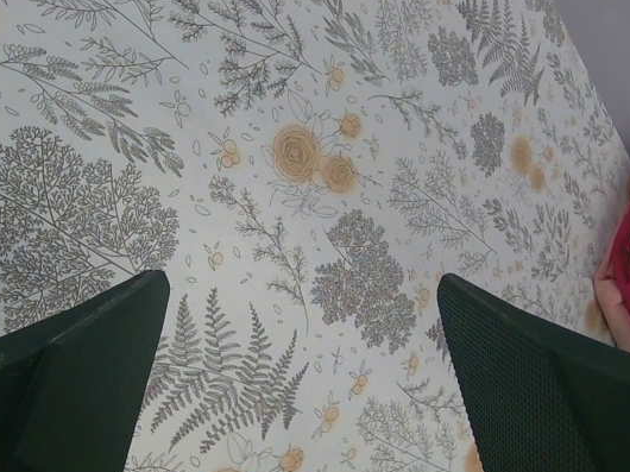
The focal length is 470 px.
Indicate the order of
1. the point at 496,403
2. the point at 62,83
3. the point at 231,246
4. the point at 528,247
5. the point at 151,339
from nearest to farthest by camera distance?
the point at 496,403 → the point at 151,339 → the point at 62,83 → the point at 231,246 → the point at 528,247

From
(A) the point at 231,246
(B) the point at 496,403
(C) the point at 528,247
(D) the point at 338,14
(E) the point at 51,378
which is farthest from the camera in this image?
(C) the point at 528,247

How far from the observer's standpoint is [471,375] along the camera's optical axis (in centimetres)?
12.2

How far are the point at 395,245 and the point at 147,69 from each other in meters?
0.231

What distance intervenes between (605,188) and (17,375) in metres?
0.703

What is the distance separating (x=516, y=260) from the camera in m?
0.501

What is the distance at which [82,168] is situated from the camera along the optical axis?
9.69 inches

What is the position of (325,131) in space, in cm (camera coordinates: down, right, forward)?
(-7.7, 0.7, 34.1)

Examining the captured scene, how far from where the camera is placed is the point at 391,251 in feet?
1.272

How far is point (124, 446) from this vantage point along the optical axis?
0.117 m

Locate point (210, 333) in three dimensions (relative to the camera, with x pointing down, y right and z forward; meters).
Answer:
(0.062, -0.066, 0.296)

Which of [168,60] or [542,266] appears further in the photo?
[542,266]

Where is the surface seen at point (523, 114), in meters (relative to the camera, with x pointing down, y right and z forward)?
(-0.129, 0.222, 0.496)

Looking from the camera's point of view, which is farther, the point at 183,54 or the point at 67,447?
the point at 183,54

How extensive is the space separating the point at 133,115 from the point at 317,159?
0.432 ft

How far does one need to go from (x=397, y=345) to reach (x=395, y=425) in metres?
0.069

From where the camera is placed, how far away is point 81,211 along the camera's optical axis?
247 millimetres

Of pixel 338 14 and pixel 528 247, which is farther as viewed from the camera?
pixel 528 247

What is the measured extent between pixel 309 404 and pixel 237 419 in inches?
2.35

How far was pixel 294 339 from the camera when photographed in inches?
13.15

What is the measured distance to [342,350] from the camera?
0.362 meters

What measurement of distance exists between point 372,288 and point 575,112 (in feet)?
1.243

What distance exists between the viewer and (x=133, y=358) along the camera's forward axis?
0.122m
